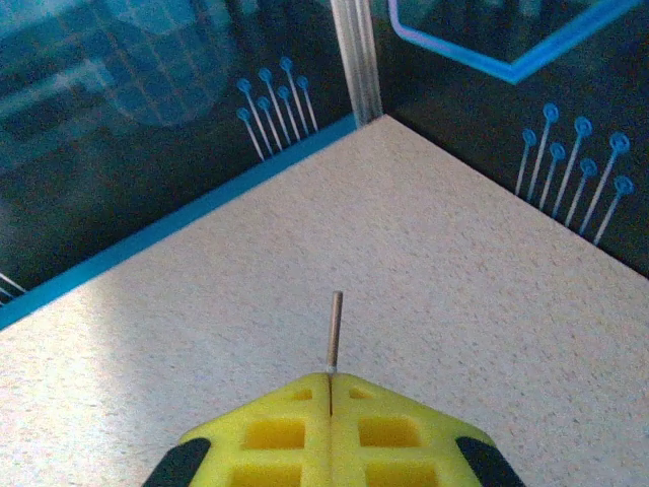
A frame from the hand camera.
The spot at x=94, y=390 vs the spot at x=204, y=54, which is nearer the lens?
The spot at x=94, y=390

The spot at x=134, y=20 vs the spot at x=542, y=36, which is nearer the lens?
The spot at x=542, y=36

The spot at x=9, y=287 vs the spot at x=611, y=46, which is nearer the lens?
The spot at x=611, y=46

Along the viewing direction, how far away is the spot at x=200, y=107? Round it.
Approx. 58 centimeters

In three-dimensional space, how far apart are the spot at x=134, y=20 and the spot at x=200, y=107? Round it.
Approx. 13 centimeters

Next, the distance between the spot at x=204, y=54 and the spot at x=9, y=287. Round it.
Approx. 46 centimeters

